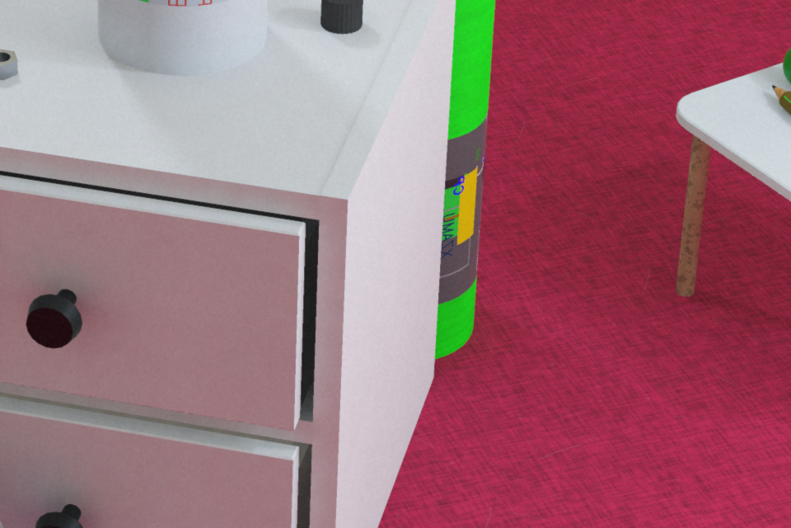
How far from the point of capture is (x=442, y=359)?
1802 millimetres

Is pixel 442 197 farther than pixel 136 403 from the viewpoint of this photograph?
Yes

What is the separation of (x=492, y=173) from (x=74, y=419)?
0.545 meters

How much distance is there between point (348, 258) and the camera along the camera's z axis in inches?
56.79

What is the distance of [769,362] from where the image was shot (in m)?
1.813

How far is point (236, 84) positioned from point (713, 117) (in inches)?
15.79

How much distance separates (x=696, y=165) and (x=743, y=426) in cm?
17.0

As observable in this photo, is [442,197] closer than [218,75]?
No

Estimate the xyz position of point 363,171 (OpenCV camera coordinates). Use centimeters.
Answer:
(-1.5, -4.5, 144.6)

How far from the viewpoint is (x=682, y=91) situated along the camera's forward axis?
2.092 m

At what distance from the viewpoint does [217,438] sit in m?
1.504

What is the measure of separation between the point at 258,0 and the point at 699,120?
1.249 ft

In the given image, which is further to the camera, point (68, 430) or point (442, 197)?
point (442, 197)

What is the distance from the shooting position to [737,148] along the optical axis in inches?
69.65

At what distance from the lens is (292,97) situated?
149.6 centimetres

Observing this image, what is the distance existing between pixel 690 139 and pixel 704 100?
8.66 inches

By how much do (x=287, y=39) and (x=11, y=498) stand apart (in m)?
0.280

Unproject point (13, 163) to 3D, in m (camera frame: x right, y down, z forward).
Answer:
(-0.187, -0.049, 1.448)

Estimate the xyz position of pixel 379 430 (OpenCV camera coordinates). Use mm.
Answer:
(-9, 91, 1615)

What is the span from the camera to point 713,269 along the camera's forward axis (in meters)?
1.899

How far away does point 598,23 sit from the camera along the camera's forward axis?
7.122 ft
